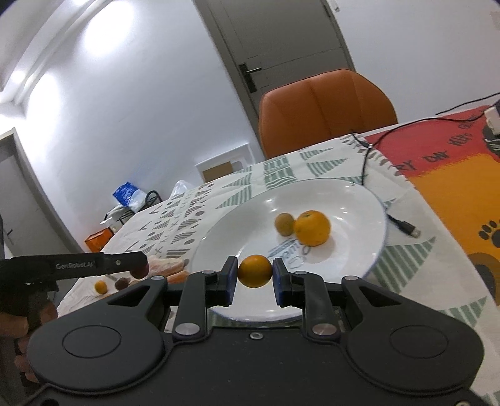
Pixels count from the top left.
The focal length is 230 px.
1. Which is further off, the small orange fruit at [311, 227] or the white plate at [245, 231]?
Farther: the white plate
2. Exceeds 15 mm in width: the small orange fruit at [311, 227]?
yes
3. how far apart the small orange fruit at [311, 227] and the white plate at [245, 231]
About 9.8 cm.
